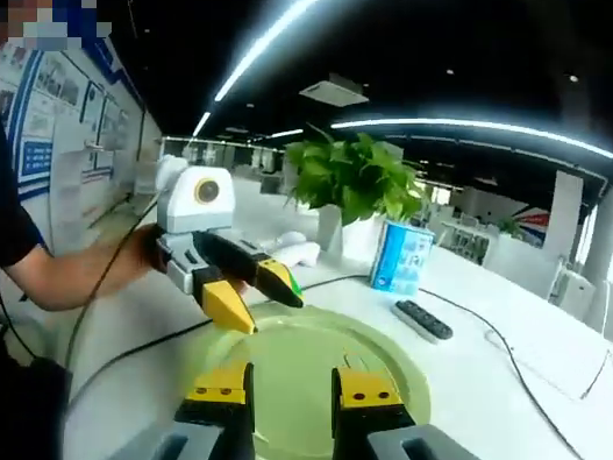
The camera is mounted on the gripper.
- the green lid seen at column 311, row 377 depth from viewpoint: 139 mm
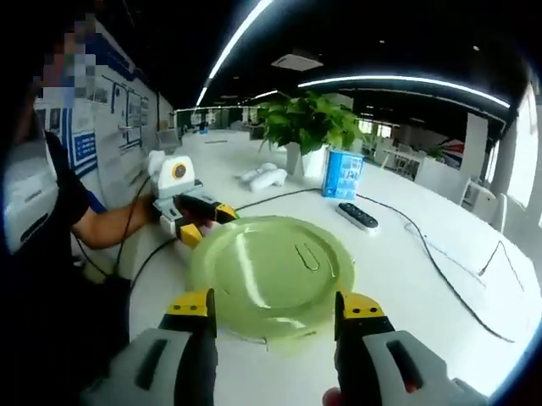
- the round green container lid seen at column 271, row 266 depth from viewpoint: 174 mm
